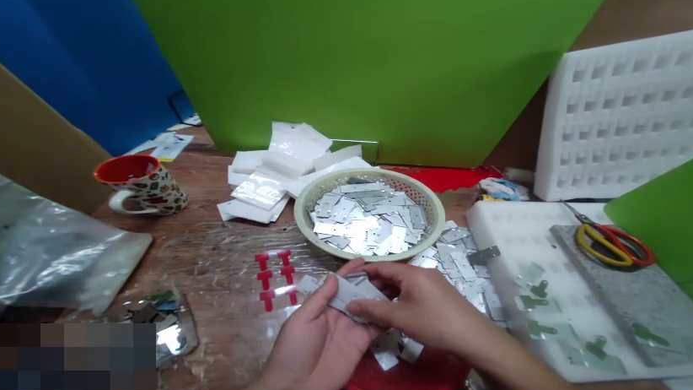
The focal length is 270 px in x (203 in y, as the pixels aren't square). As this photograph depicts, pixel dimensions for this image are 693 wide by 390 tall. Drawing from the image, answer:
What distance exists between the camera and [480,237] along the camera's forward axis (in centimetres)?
44.7

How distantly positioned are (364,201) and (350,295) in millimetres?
229

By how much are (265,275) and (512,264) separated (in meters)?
0.38

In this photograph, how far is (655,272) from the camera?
13.63 inches

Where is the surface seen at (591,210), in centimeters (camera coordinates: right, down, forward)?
(47.3, 3.8, 46.7)

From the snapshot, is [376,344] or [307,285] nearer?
[307,285]

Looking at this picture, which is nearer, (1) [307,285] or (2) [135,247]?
(1) [307,285]

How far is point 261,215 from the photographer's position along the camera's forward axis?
48.2 centimetres

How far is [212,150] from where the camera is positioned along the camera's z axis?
651 millimetres

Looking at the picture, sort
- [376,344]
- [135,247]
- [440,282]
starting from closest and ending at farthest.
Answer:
[440,282] → [376,344] → [135,247]

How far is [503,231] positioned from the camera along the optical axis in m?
0.42

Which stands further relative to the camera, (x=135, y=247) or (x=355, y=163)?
(x=355, y=163)

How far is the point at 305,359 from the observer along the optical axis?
212 millimetres

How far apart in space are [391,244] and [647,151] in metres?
0.49

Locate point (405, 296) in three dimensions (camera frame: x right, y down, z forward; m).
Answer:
(0.051, 0.116, 0.220)

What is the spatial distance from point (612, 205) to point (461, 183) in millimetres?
279

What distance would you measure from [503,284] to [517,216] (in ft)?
0.54

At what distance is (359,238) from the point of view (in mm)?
411

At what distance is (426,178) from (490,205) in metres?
0.18

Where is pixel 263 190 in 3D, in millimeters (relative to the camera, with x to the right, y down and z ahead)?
(-151, -11, 512)

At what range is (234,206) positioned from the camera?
1.624ft

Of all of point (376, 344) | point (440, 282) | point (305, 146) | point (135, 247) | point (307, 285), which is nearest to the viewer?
point (440, 282)

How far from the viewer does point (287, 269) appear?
0.42 metres
